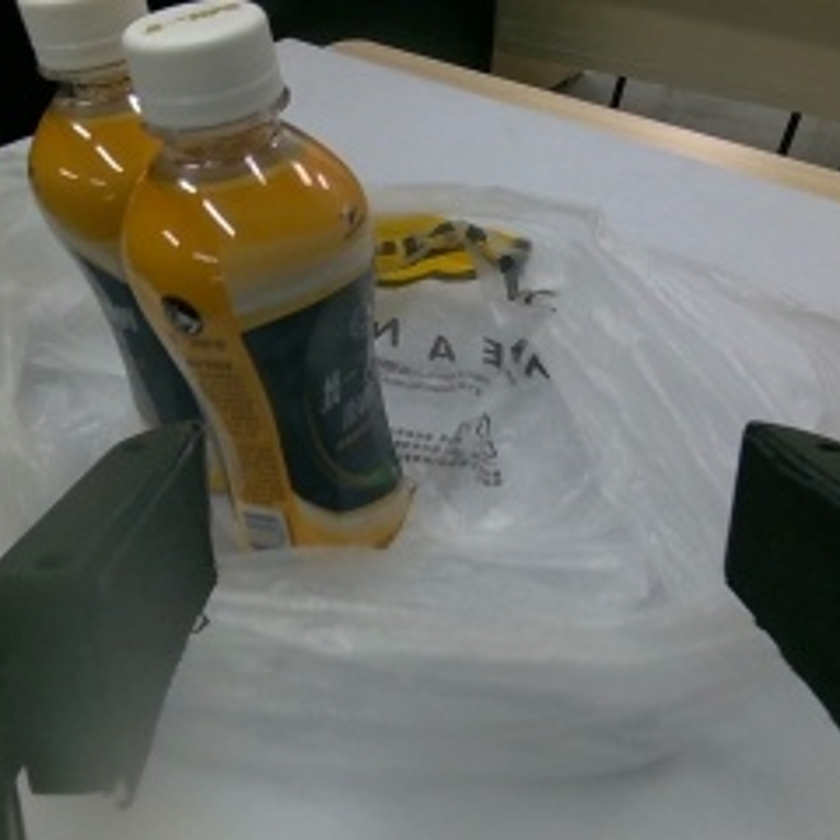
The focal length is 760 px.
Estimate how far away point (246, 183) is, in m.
0.159
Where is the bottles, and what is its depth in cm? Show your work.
Location: (257, 316)
Opposite edges: (135, 298), (371, 263)
Span in pixels = sqrt((371 - 135)**2 + (298 - 263)**2) = 239 px
Real span ~ 5.4 cm
Depth = focal length * real span / span in pixels = 760 * 5.4 / 239 = 17.2 cm
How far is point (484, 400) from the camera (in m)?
0.283
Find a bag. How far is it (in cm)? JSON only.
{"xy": [638, 404], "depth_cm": 26.1}
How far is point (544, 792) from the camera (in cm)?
19.5
